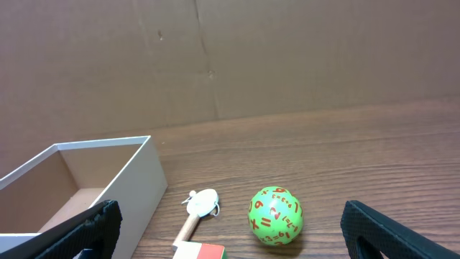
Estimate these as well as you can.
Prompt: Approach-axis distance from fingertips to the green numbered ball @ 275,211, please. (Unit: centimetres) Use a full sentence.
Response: To be level with the green numbered ball @ 275,211, the gripper must still advance 12.2 centimetres.

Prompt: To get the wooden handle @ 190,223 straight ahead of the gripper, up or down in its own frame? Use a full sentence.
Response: In gripper coordinates, pointing straight at the wooden handle @ 190,223 requires the gripper to move down.

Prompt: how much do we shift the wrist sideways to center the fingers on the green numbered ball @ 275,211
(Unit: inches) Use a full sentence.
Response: To line the gripper up with the green numbered ball @ 275,211, it needs to move 2.0 inches to the right.

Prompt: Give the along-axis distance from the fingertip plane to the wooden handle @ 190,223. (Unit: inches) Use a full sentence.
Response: The remaining forward travel before the fingers are even with the wooden handle @ 190,223 is 6.4 inches.

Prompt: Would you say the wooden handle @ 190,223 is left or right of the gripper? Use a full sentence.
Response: To grasp the wooden handle @ 190,223, the jaws have to slide left.

